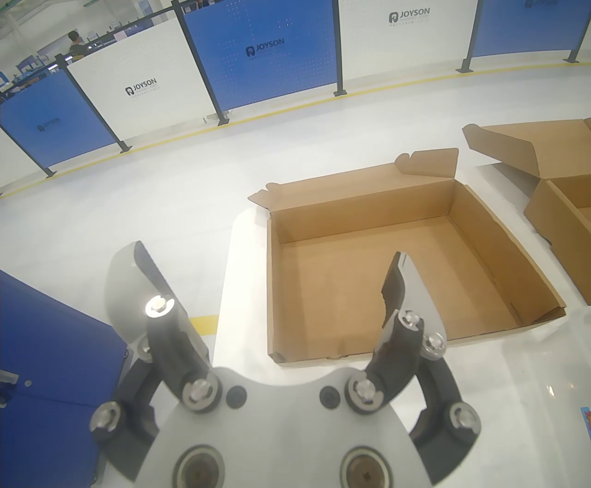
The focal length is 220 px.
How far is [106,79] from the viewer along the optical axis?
2.449 meters

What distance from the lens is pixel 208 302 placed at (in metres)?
1.224

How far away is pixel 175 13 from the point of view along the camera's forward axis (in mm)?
2030

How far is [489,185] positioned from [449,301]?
28.1 cm

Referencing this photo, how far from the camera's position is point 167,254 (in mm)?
1528

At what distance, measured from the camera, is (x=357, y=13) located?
6.851 feet

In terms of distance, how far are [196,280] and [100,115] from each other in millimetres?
3097

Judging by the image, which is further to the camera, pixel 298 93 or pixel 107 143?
pixel 107 143

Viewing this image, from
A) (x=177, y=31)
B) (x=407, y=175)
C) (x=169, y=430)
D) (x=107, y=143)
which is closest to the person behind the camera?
(x=169, y=430)

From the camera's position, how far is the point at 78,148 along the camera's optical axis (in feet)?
10.122

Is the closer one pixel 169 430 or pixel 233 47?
pixel 169 430

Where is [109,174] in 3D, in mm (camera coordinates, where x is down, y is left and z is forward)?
(-877, 2217, 2670)

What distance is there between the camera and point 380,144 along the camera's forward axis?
1.851 meters

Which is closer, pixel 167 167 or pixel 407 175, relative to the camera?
pixel 407 175

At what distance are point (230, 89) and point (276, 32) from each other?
2.649ft

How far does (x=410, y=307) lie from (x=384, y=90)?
328.5 cm

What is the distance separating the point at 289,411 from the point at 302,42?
3167 mm

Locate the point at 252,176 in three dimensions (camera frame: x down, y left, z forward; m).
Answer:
(-0.593, 0.294, 1.936)

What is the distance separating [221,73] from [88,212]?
2.128 m

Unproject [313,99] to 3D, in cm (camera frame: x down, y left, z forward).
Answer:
(-185.2, -35.0, 277.9)

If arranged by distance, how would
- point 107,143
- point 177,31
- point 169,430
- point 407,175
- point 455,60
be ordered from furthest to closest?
point 107,143
point 455,60
point 177,31
point 407,175
point 169,430

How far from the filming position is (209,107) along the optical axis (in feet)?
9.310

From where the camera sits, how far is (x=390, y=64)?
248.7 cm
